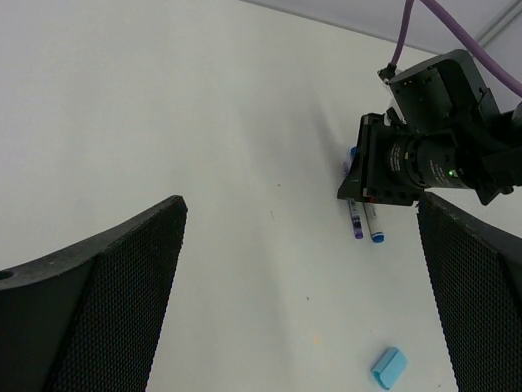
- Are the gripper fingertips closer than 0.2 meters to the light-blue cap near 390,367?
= No.
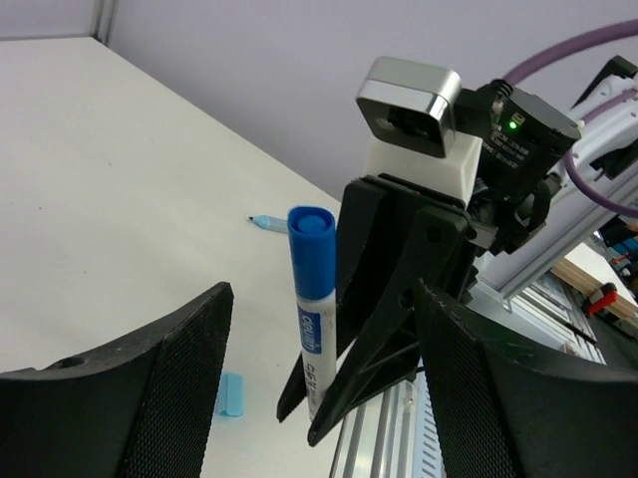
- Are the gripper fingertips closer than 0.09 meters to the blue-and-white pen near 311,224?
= Yes.
